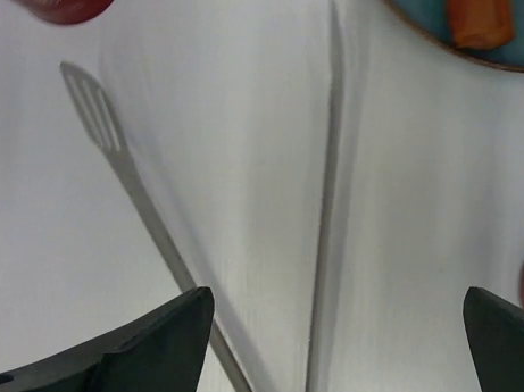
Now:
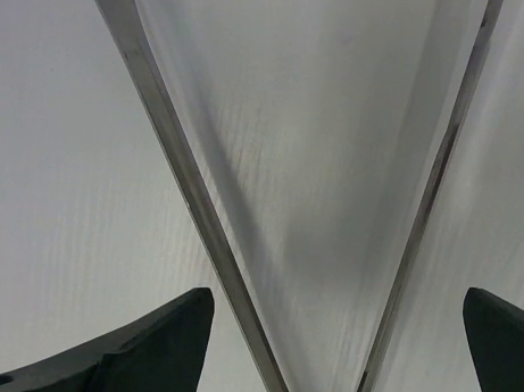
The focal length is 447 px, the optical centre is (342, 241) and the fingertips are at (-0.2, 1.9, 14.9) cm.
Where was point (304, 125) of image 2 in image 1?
[244, 218]
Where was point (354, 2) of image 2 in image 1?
[264, 140]
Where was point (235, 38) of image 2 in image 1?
[196, 171]
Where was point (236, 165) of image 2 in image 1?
[205, 249]
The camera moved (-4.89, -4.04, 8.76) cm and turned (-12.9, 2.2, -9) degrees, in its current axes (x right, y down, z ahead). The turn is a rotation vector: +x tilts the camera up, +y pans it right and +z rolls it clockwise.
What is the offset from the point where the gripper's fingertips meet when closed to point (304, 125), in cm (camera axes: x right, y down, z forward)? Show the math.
Match in image 1: (244, 218)
Lens distortion: small
Corrected for the turn = (244, 218) rotated by (12.9, -2.2, 9) degrees = (235, 96)
Parallax in x = 235 - 304 = -69 px
Pixels from centre = 235 - 342 = -107 px
Depth = (focal length · move right - pixels from centre · move ahead) / parallax = (447 · (-4.89) - (-107) · 8.76) / (-69) = (-2185.83 - (-937.32)) / (-69) = -1248.51 / (-69) = 18.1 cm
Right of the camera = (x - centre x) · depth / focal length = (304 - 342) · 18.1 / 447 = -1.5 cm
Down from the camera = (y - centre y) · depth / focal length = (125 - 241) · 18.1 / 447 = -4.7 cm
Offset = (right, down, depth) - fingertips = (-1.5, -4.7, 18.1) - (-0.2, 1.9, 14.9) = (-1.3, -6.6, 3.2) cm
Is that point where the fingertips would close? no
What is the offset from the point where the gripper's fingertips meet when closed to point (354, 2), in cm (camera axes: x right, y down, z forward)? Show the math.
Match in image 1: (264, 140)
Lens distortion: small
Corrected for the turn = (264, 140) rotated by (12.9, -2.2, 9) degrees = (266, 12)
Parallax in x = 266 - 354 = -88 px
Pixels from centre = 266 - 342 = -76 px
Depth = (focal length · move right - pixels from centre · move ahead) / parallax = (447 · (-4.89) - (-76) · 8.76) / (-88) = (-2185.83 - (-665.76)) / (-88) = -1520.07 / (-88) = 17.3 cm
Right of the camera = (x - centre x) · depth / focal length = (354 - 342) · 17.3 / 447 = 0.5 cm
Down from the camera = (y - centre y) · depth / focal length = (2 - 241) · 17.3 / 447 = -9.2 cm
Offset = (right, down, depth) - fingertips = (0.5, -9.2, 17.3) - (-0.2, 1.9, 14.9) = (0.7, -11.1, 2.4) cm
Is that point where the fingertips would close? no
